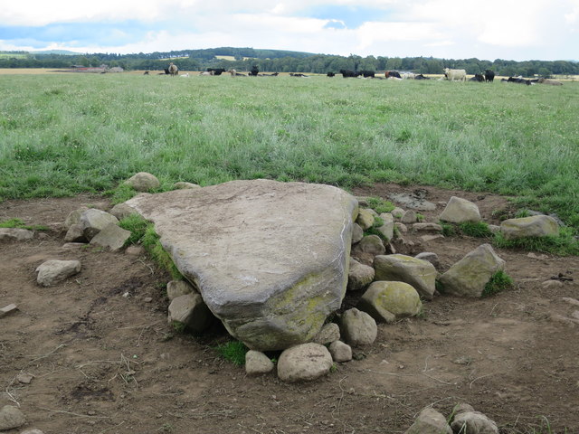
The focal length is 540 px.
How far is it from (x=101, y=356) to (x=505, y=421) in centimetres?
290

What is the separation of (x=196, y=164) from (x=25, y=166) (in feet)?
9.14

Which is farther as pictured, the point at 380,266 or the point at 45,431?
the point at 380,266

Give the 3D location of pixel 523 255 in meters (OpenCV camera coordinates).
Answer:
(2.71, 0.45, 6.26)

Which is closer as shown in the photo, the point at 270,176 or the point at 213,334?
the point at 213,334

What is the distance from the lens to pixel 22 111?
14.4 meters

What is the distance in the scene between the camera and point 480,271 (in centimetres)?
525

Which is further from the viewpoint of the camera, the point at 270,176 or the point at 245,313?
the point at 270,176

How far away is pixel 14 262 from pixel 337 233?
353cm

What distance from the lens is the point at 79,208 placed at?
7.49 meters

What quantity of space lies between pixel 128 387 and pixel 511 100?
20.8 meters

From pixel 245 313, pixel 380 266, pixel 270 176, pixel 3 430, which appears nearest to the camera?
pixel 3 430

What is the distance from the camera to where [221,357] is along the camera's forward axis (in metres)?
4.16

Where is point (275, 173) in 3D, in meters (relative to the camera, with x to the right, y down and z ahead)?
(-0.24, -0.74, 9.16)

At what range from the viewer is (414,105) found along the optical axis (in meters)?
18.1

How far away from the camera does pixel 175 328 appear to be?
14.9 feet

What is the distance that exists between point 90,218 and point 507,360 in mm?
4724

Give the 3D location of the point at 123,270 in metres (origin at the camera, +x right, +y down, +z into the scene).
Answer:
(-1.72, 0.56, 5.61)

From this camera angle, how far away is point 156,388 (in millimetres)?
3770

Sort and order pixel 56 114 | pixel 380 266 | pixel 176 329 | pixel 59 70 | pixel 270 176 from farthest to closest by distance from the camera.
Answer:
pixel 59 70 > pixel 56 114 > pixel 270 176 > pixel 380 266 > pixel 176 329

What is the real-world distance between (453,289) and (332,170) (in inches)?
174

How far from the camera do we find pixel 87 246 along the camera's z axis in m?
6.14

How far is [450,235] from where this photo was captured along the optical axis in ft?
22.8
